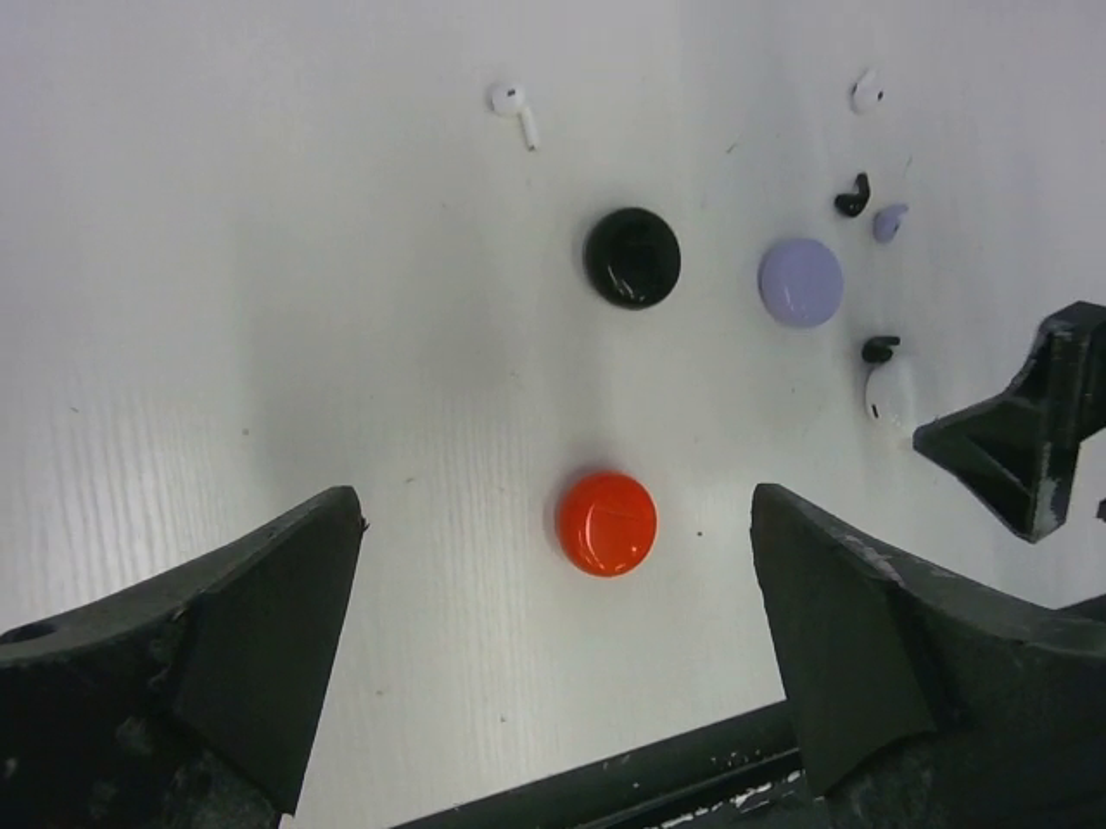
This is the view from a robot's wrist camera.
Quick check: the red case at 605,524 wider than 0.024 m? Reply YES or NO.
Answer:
YES.
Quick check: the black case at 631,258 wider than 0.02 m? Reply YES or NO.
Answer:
YES.
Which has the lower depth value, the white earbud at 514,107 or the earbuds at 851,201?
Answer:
white earbud
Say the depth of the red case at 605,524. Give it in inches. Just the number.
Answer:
12.1
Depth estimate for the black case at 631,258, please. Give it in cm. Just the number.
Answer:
31.8
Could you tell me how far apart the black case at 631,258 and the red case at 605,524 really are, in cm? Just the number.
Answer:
12.5
